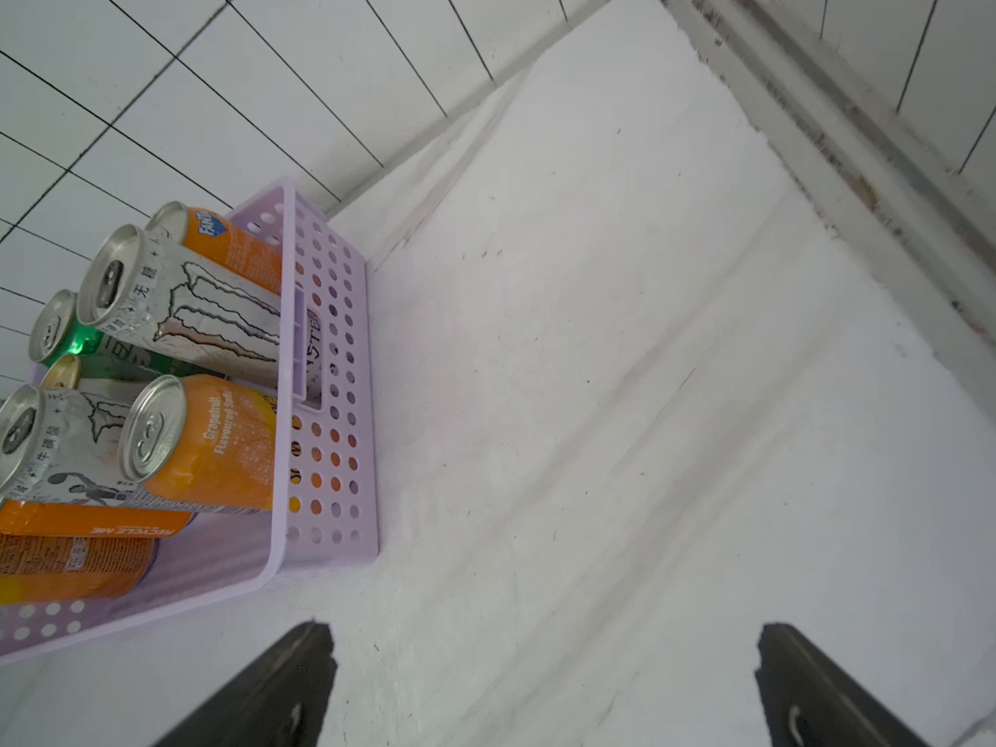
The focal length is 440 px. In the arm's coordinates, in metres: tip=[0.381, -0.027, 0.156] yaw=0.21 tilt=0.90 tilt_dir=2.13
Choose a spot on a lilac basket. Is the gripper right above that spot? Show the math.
Lilac basket: pixel (333, 424)
Where the gripper would land: (662, 609)
Offset right in the picture ≈ -0.193 m
Offset up in the picture ≈ 0.097 m
Picture right, in the arm's axes = (cos(yaw), sin(yaw)) = (cos(0.21), sin(0.21)) = (0.978, 0.208)
Picture up, in the arm's axes = (-sin(yaw), cos(yaw)) = (-0.208, 0.978)
Move = offset right * picture right + offset up * picture up = -0.193 * (0.978, 0.208) + 0.097 * (-0.208, 0.978) = (-0.209, 0.055) m
New position = tip + move = (0.381, -0.027) + (-0.209, 0.055) = (0.172, 0.028) m
Distance to move = sqrt((-0.209)^2 + 0.055^2) = 0.216 m
Lined up (within 0.02 m)? 0.216 >= 0.02, so no
